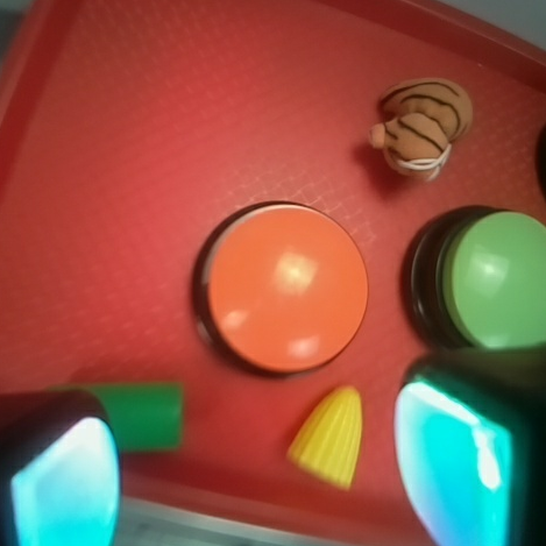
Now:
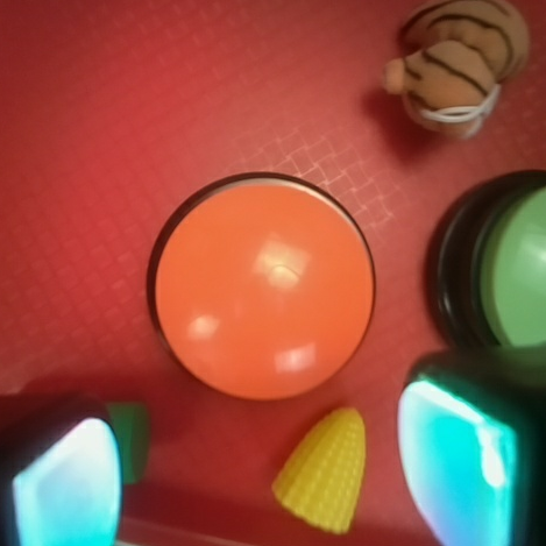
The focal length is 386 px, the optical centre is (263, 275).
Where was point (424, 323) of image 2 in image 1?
[401, 320]
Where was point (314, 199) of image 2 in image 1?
[324, 220]
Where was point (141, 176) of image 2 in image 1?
[185, 201]
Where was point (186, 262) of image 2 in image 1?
[231, 264]
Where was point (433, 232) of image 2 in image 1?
[406, 251]
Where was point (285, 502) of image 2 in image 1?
[302, 457]
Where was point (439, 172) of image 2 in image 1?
[409, 207]
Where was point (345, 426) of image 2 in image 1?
[344, 402]
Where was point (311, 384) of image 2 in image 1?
[323, 358]
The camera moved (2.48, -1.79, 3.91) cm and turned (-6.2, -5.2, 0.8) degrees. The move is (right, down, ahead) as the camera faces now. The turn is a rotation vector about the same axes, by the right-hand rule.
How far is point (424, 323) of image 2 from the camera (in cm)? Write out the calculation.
Match in image 1: (401, 320)
Lens distortion: small
With the camera's turn undone = (401, 320) rotated by (6.2, 5.2, -0.8) degrees = (441, 277)
Parallax in y = 277 - 323 = -46 px
Pixels from centre = 277 - 275 = 2 px
Depth = (focal length × move down - pixels from centre × move ahead) / parallax = (386 × (-1.79) - 2 × 3.91) / (-46) = (-690.94 - 7.82) / (-46) = -698.76 / (-46) = 15.2 cm
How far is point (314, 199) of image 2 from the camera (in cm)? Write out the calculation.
Match in image 1: (324, 220)
Lens distortion: small
With the camera's turn undone = (324, 220) rotated by (6.2, 5.2, -0.8) degrees = (361, 174)
Parallax in x = 361 - 314 = 47 px
Pixels from centre = 361 - 263 = 98 px
Depth = (focal length × move right - pixels from centre × move ahead) / parallax = (386 × 2.48 - 98 × 3.91) / 47 = (957.28 - 383.18) / 47 = 574.1 / 47 = 12.2 cm
